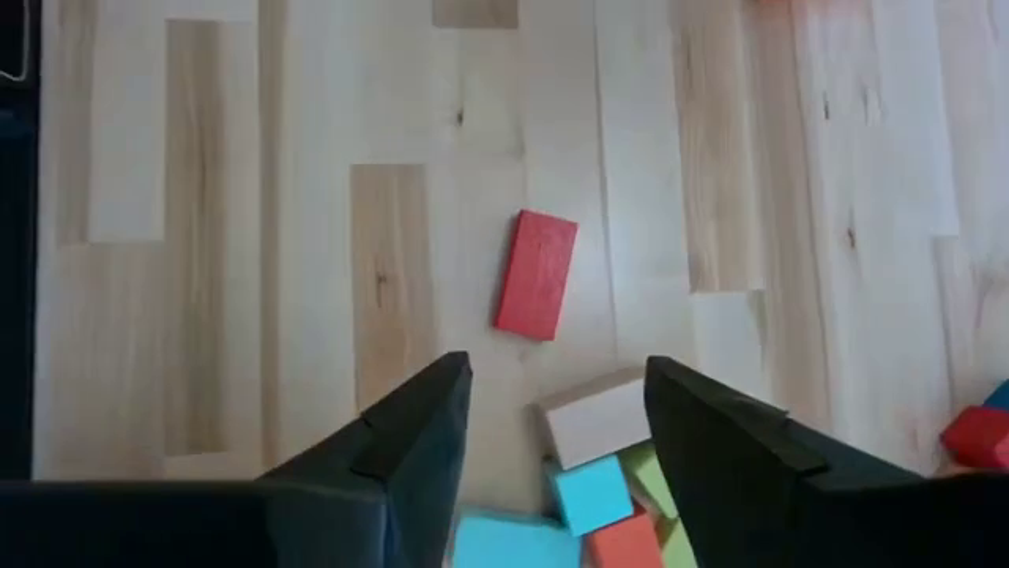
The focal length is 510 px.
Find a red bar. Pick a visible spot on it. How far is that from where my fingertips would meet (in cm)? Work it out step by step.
Where the fingertips would meet: pixel (562, 376), depth ≈ 10.9 cm
Red bar: pixel (536, 272), depth ≈ 25.4 cm
Forward = object depth - fingertip depth = 25.4 - 10.9 = 14.5 cm
Right of the fingertips ≈ 0.1 cm
Down from the fingertips ≈ -2.7 cm
Straight-line distance = sqrt(forward^2 + right^2 + down^2) = sqrt(14.5^2 + 0.1^2 + (-2.7)^2) = 14.7 cm
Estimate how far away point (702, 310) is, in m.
0.28
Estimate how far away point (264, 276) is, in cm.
24.7
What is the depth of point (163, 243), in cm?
24.2
